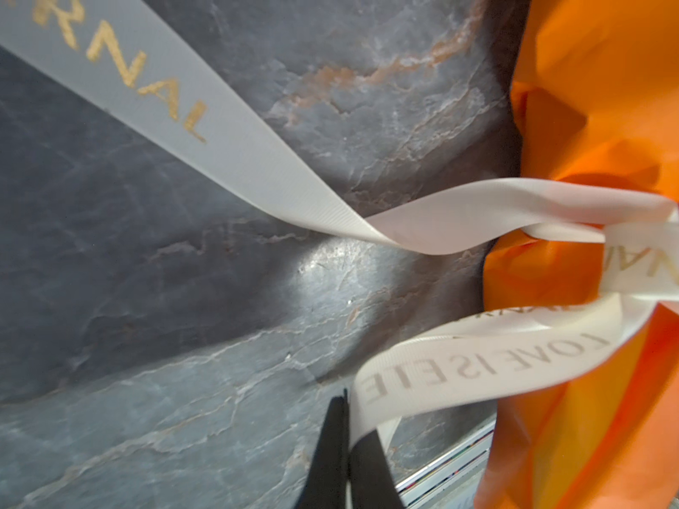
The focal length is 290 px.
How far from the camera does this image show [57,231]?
0.074 m

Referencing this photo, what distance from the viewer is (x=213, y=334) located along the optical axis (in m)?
0.104

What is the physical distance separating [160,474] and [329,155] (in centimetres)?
13.5

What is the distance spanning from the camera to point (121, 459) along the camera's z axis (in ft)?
0.350

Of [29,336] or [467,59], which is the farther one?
[467,59]

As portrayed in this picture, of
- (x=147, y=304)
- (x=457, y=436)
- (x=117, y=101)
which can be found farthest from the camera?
(x=457, y=436)

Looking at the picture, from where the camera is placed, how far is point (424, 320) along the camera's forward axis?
0.514 ft

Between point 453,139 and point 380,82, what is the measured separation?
1.65 inches

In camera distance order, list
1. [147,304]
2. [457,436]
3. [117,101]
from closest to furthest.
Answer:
[117,101]
[147,304]
[457,436]

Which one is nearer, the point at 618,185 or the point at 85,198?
the point at 85,198

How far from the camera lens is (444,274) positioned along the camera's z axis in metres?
0.149

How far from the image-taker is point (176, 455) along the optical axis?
0.117 metres

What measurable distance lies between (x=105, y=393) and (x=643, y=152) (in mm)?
182

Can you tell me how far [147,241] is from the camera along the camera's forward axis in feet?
0.274

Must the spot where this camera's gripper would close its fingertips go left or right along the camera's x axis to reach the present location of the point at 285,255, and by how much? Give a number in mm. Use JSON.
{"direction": "left", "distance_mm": 20}

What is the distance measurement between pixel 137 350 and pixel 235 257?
42 millimetres

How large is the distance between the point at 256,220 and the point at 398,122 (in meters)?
0.061

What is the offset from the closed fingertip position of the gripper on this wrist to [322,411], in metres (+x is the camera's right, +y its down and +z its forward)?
(-0.009, 0.026, 0.053)

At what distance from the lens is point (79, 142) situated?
69 mm

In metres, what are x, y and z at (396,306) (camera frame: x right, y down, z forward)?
(0.028, 0.024, 0.142)

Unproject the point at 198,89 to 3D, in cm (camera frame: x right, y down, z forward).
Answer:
(-3.7, -4.0, 7.4)

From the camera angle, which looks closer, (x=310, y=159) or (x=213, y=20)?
(x=213, y=20)

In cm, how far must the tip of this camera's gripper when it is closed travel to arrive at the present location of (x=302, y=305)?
4.0

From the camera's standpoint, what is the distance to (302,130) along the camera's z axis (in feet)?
0.297

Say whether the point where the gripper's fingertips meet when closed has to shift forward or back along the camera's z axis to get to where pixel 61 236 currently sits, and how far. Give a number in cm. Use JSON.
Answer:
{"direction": "back", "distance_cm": 2.0}

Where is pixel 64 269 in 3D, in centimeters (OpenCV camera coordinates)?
(-7.3, 0.4, 7.7)

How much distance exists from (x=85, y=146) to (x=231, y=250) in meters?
0.043
